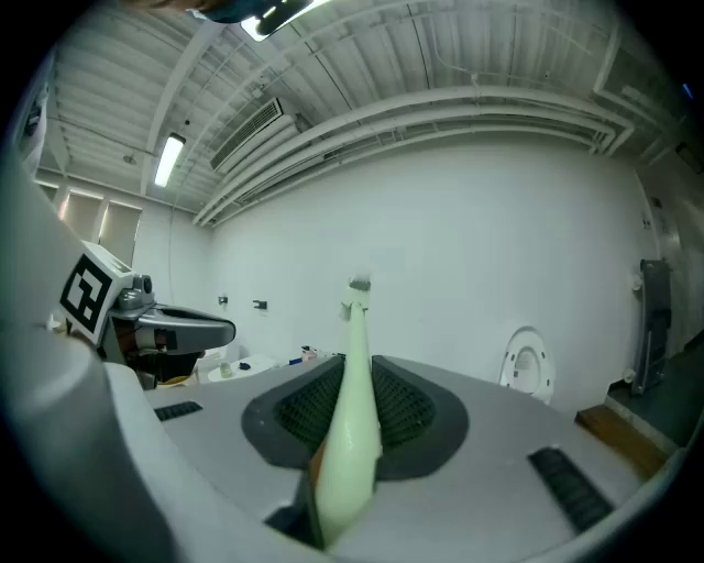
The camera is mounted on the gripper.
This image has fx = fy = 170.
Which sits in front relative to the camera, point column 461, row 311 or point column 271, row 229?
For point column 461, row 311 versus point column 271, row 229, closer to the camera is point column 461, row 311.
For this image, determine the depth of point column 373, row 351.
Point column 373, row 351 is at a depth of 49.6 inches.
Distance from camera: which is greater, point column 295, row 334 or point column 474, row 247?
Looking at point column 295, row 334 and point column 474, row 247, the one further back is point column 295, row 334.
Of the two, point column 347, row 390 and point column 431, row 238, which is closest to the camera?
Of point column 347, row 390 and point column 431, row 238, the camera is closer to point column 347, row 390.
